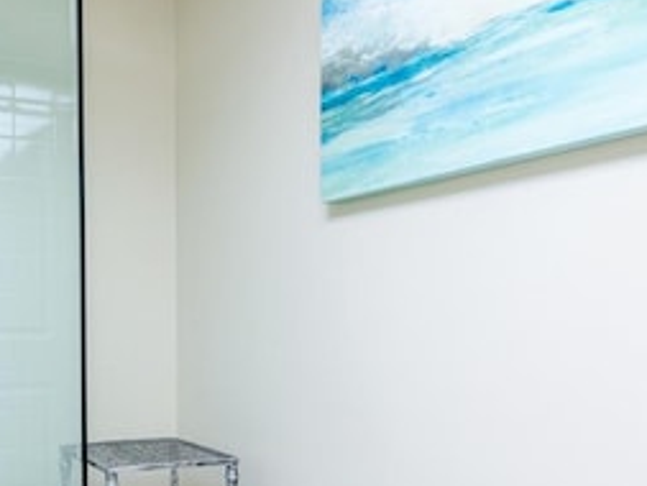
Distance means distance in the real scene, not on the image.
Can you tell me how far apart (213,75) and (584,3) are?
1.22 metres

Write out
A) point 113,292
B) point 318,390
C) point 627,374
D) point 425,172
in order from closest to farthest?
point 627,374 → point 425,172 → point 318,390 → point 113,292

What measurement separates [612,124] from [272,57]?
1.01 m

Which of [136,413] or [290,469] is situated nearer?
[290,469]

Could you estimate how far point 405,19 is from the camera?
158 centimetres

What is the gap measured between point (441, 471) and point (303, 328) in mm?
523

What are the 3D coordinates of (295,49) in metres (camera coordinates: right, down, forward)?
(-0.09, -0.48, 1.93)

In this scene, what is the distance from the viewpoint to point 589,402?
1.27 meters

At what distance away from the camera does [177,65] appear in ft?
8.02

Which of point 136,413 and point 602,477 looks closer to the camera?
point 602,477

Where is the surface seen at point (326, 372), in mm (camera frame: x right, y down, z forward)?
(-4, 314, 1774)

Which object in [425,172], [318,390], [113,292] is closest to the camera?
[425,172]

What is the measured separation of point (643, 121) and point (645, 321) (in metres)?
0.29

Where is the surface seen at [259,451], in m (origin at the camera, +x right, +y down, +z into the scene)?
(-0.18, 0.58, 1.96)

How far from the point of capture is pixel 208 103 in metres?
2.27

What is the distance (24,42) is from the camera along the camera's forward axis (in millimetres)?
1647

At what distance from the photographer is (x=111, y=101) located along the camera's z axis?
231cm

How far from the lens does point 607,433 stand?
4.07 feet

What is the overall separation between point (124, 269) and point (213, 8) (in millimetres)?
842

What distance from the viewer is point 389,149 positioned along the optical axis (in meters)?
1.59

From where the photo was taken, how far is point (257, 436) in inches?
77.7

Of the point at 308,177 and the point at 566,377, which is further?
the point at 308,177

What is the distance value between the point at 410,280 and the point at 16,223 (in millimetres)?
943
